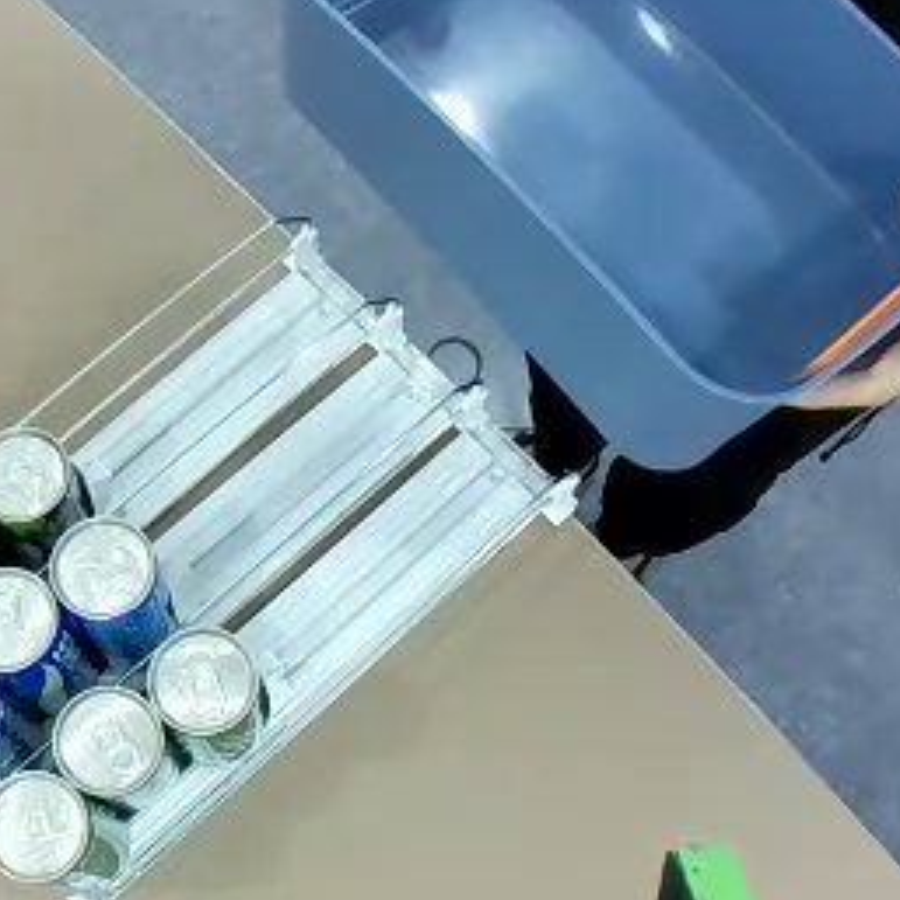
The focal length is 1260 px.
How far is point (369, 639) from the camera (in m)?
0.729
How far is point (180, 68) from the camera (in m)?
1.916
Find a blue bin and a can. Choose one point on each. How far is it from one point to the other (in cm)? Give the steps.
Blue bin: pixel (621, 103), depth ≈ 55.2 cm
Can: pixel (43, 835), depth ≈ 56.2 cm
Gap in the image plane ≈ 43.3 cm
Depth gap = 56.2 - 55.2 = 1.0 cm
Straight-line distance = sqrt(gap in the image plane^2 + depth gap^2) = sqrt(43.3^2 + 1.0^2) = 43.3 cm
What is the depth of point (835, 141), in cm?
52.2
